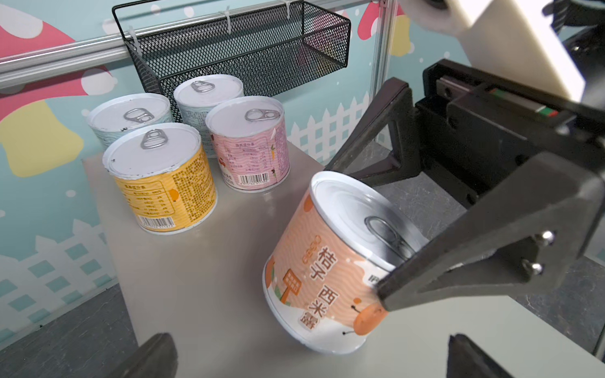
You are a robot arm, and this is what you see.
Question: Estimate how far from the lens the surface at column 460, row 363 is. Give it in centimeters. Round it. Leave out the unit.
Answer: 8

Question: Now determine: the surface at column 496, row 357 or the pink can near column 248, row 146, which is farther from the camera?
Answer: pink can near column 248, row 146

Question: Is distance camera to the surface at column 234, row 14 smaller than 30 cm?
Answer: no

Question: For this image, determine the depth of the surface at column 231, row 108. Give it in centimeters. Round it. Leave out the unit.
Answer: 28

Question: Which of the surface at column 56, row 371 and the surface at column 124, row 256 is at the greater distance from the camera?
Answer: surface at column 56, row 371

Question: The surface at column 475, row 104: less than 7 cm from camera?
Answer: no

